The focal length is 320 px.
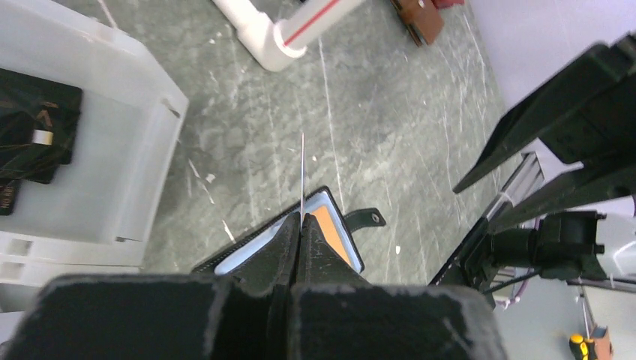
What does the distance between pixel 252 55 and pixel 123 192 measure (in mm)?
178

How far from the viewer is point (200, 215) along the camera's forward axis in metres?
0.263

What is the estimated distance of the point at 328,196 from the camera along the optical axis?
1.113 ft

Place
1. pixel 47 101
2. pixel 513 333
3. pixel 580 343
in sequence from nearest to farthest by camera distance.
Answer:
1. pixel 47 101
2. pixel 513 333
3. pixel 580 343

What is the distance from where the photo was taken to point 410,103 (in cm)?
44.9

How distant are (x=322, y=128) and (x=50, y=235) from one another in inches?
9.65

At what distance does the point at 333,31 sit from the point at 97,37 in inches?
10.54

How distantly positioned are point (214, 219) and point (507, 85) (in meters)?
0.643

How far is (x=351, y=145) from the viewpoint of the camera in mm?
372

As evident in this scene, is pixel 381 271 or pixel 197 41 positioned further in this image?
pixel 381 271

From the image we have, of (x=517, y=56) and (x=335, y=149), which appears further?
(x=517, y=56)

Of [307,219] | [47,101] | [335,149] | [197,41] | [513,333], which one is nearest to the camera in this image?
[307,219]

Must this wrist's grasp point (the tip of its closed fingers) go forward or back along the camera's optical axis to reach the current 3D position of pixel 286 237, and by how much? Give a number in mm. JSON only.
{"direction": "back", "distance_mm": 39}

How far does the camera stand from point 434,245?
44.6cm

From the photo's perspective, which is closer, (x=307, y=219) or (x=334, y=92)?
(x=307, y=219)

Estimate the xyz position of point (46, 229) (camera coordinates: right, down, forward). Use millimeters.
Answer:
(-171, 30, 202)

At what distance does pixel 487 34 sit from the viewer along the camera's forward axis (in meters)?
0.622

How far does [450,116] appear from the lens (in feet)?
1.665

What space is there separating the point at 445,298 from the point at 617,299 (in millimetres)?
1132

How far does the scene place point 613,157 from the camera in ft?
0.653

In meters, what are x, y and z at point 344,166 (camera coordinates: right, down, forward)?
(0.031, -0.018, 0.362)

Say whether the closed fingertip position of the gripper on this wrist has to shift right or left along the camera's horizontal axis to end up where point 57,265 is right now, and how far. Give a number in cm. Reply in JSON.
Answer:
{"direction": "left", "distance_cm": 11.3}

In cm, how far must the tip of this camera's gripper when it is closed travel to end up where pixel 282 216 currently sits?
16.0

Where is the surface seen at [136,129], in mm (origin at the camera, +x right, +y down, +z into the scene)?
(-132, -38, 235)

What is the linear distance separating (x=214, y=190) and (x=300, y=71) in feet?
0.512

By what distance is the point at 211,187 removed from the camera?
27.1 cm

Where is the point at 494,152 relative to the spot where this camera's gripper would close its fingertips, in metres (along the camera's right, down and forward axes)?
(0.127, -0.038, 0.071)
